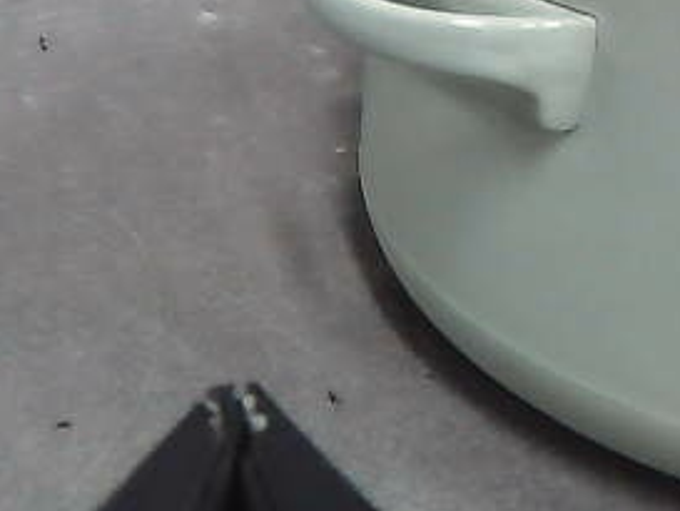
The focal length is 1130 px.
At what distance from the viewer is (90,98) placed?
457mm

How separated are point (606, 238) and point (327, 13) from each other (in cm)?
7.4

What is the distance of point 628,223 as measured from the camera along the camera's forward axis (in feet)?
0.78

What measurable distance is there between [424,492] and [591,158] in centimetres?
9.8

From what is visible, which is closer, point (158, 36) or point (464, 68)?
point (464, 68)

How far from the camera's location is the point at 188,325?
338 millimetres

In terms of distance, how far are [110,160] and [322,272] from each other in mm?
106

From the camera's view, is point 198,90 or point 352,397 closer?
point 352,397

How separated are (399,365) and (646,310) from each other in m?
0.09

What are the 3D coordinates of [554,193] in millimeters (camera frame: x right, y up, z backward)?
(45, 13, -245)

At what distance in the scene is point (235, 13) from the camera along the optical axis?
52.7 centimetres

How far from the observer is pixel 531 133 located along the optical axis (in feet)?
0.79

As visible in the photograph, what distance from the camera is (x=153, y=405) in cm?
30.9

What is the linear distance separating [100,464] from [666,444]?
13.7cm

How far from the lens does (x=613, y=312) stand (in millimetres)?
250

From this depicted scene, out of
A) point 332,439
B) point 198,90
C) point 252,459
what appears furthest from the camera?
point 198,90

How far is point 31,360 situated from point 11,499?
53 millimetres

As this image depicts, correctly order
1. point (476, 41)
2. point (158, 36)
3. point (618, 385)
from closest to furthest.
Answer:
point (476, 41) < point (618, 385) < point (158, 36)

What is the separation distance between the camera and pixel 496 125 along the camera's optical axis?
248mm

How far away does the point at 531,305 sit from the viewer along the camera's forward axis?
0.870 ft

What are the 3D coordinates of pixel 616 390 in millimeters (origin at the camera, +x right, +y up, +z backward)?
(61, -30, -260)

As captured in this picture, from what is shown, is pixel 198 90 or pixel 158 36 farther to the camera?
pixel 158 36

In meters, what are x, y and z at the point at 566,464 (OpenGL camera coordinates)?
(0.056, -0.052, -0.294)
